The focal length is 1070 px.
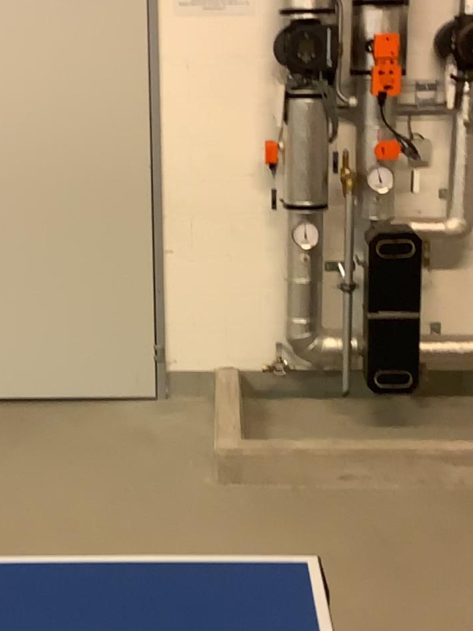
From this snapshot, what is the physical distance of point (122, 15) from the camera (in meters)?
3.87

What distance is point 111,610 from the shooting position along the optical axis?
141cm

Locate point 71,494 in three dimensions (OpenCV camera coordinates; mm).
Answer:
(-529, 572, 3453)

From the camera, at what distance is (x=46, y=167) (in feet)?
13.2

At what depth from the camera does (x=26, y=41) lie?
12.7 feet

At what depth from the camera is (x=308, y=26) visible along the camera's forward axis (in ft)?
12.3

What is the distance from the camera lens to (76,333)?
13.8ft

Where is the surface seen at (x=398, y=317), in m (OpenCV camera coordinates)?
(0.60, 0.01, 4.01)

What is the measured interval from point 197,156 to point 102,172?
14.5 inches

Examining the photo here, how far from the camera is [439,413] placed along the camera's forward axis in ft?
13.2

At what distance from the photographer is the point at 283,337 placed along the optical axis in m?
4.29

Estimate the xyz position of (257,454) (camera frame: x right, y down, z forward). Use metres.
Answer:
(0.07, 0.47, 3.68)

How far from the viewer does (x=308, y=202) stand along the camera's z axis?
393 cm
